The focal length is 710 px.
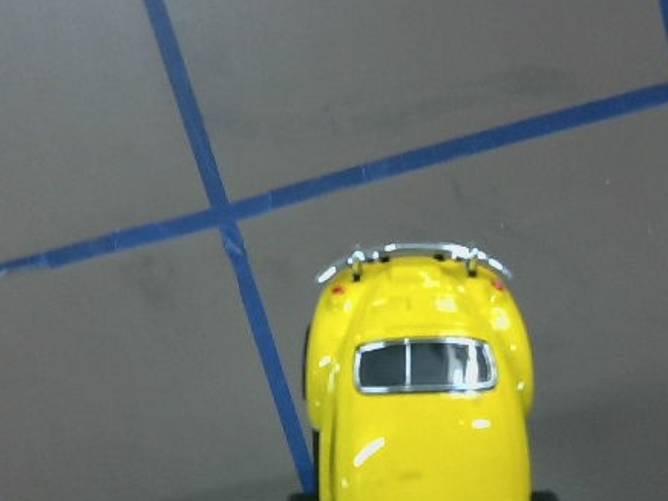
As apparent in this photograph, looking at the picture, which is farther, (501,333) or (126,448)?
(126,448)

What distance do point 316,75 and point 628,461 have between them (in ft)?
0.853

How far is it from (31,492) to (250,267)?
193 millimetres

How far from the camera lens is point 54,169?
0.385m

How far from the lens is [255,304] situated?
1.257 feet

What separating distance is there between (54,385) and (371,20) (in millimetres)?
263

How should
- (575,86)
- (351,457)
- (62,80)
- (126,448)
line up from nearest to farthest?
1. (351,457)
2. (575,86)
3. (62,80)
4. (126,448)

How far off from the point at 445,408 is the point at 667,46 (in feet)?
0.913

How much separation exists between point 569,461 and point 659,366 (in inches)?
2.75

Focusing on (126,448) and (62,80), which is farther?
(126,448)

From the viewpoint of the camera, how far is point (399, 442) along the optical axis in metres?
0.126

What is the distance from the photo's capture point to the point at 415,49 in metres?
0.350

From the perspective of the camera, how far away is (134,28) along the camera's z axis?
36.7cm

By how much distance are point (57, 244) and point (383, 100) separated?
19.1cm

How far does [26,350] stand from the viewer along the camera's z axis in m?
0.406

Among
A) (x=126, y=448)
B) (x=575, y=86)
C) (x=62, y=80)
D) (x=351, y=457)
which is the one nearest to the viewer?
(x=351, y=457)

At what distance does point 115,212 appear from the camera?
385 mm

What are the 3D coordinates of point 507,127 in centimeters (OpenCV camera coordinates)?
(8.6, -6.0, 35.0)

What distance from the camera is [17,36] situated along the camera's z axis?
37.5cm

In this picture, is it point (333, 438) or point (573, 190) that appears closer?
point (333, 438)

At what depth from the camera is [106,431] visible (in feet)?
1.338

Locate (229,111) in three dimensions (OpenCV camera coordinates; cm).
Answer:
(-5.3, -7.1, 36.7)

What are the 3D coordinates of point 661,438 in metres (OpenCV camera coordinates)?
(0.173, 0.100, 0.366)
